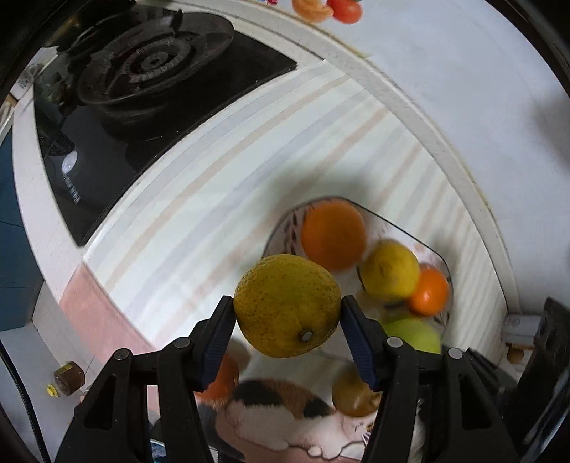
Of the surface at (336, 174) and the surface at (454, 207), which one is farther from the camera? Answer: the surface at (454, 207)
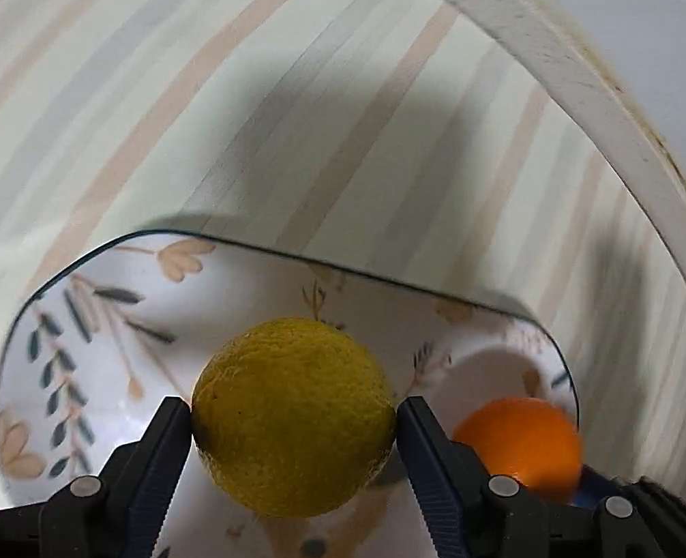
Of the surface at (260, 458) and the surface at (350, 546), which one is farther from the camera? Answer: the surface at (350, 546)
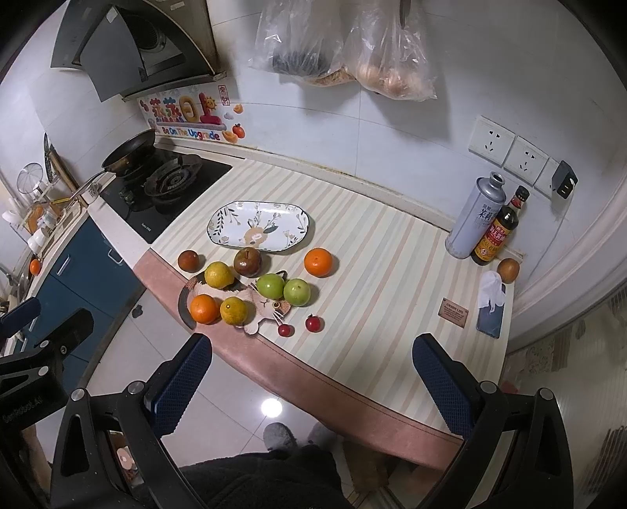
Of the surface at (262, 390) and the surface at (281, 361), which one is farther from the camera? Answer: the surface at (262, 390)
